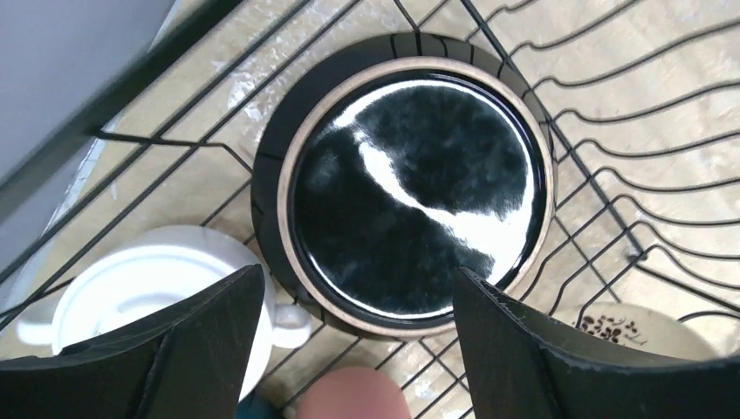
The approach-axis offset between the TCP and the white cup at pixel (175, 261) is 2.5 centimetres.
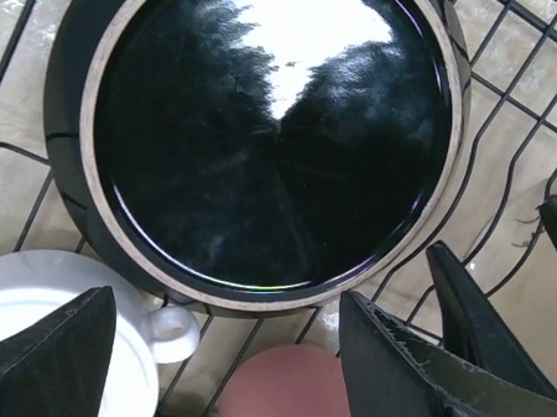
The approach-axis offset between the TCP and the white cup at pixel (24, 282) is 4.3 centimetres.
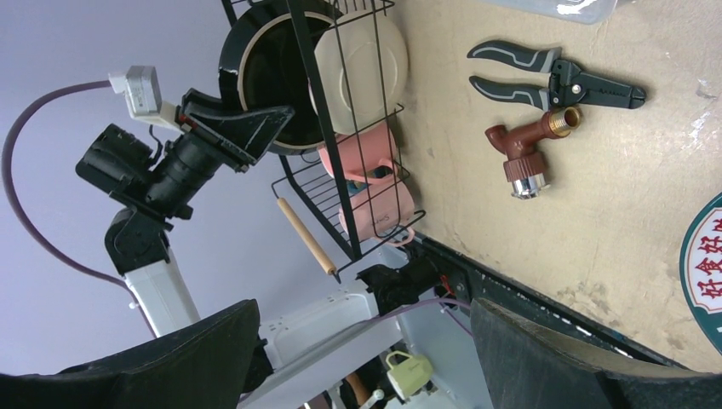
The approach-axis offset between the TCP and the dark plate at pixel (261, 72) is 35.8 centimetres.
